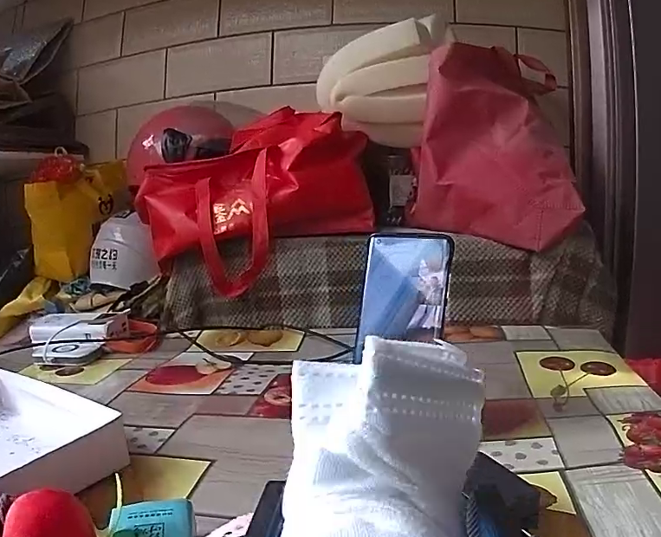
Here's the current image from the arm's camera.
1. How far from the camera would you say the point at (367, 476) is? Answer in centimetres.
9.3
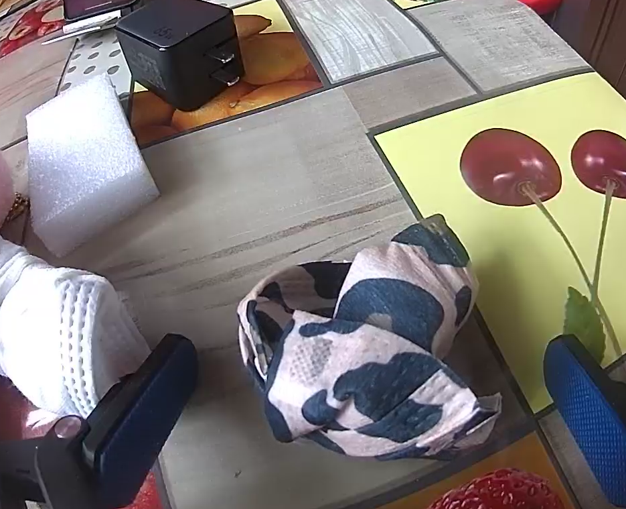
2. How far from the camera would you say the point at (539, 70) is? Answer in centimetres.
16.2
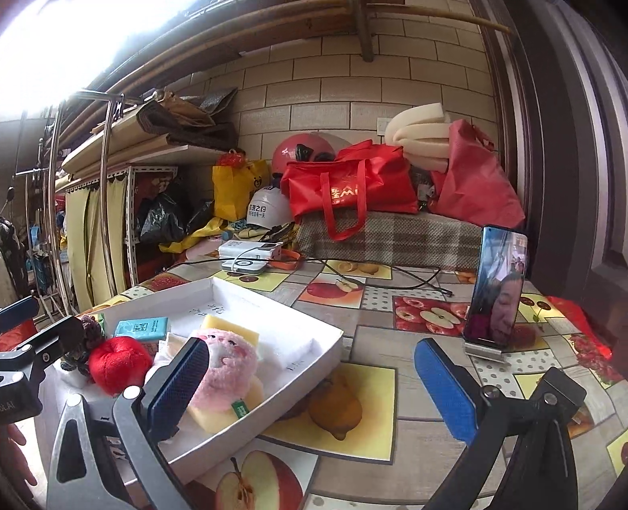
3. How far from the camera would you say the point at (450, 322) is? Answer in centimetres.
33.1
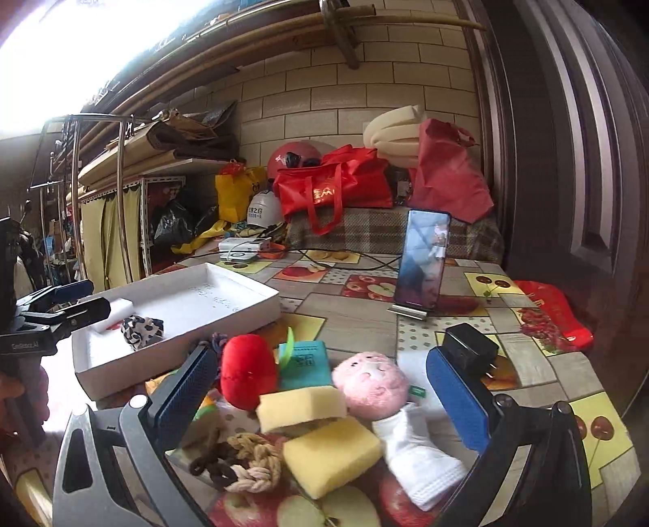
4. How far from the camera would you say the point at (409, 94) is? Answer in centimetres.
87.1
